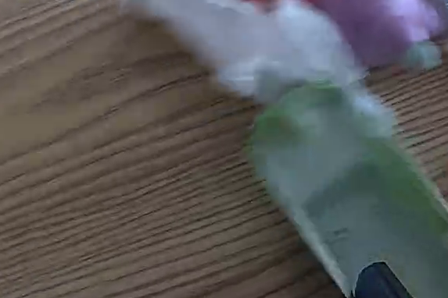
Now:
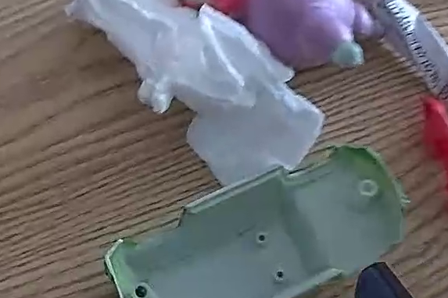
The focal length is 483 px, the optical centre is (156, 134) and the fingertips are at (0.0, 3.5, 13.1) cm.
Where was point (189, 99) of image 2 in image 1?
[265, 92]
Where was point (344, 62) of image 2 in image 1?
[411, 62]
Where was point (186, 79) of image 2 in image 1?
[259, 75]
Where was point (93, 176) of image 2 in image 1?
[152, 177]
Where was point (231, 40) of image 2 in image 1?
[308, 32]
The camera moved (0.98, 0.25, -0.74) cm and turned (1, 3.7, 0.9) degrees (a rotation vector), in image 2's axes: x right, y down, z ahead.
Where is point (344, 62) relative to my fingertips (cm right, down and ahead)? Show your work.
Same point in image 1: (411, 62)
Lens distortion: too large to triangulate
Depth by eye ≈ 13.7 cm
Right of the camera ≈ 5.7 cm
Down from the camera ≈ -2.2 cm
From the fingertips = (right, down, depth) - fingertips = (5.7, -2.2, 13.7) - (0.0, 3.5, 13.1) = (5.7, -5.7, 0.6) cm
If I closed now, would that point be between the fingertips? no
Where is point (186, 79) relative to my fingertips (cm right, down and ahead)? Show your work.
Same point in image 1: (259, 75)
Lens distortion: small
Corrected for the turn = (259, 75) rotated by (-1, -3.7, -0.9) degrees = (226, 83)
Shift in x = 226 - 186 = 40 px
Pixels from centre = 226 - 156 = 70 px
Depth = (focal length · move right - pixels from centre · move ahead) / shift = (483 · 0.98 - 70 · (-0.74)) / 40 = (473.34 - (-51.8)) / 40 = 525.14 / 40 = 13.1 cm
Right of the camera = (x - centre x) · depth / focal length = (186 - 156) · 13.1 / 483 = 0.8 cm
Down from the camera = (y - centre y) · depth / focal length = (79 - 134) · 13.1 / 483 = -1.5 cm
From the fingertips = (right, down, depth) - fingertips = (0.8, -1.5, 13.1) - (0.0, 3.5, 13.1) = (0.8, -5.0, 0.0) cm
If I closed now, would that point be between the fingertips? no
